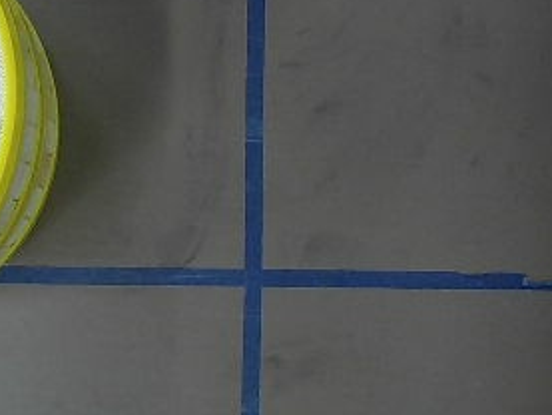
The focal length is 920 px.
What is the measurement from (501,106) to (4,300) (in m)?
0.297

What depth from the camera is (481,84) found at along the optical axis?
0.528 metres

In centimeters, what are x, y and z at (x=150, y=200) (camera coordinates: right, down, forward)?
(-7.0, -0.4, 50.9)

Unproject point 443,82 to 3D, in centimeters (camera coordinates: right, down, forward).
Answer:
(9.3, -7.0, 52.6)

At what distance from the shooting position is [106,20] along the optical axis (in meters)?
0.510

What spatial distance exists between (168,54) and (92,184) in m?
0.083

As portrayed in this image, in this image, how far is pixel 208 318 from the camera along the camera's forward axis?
51.0 centimetres

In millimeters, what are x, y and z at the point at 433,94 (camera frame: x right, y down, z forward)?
(88, -63, 525)

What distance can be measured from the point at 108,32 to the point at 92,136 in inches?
2.28

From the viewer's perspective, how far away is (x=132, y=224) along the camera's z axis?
1.666ft

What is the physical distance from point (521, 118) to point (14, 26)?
286 mm

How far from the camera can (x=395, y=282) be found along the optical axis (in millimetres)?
520

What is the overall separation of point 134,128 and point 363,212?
0.136 metres

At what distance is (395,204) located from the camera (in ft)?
1.710

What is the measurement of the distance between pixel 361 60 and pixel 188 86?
9.8 centimetres

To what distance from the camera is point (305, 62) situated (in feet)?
1.704

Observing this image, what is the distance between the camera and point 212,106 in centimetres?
51.4

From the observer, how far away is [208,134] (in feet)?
1.684
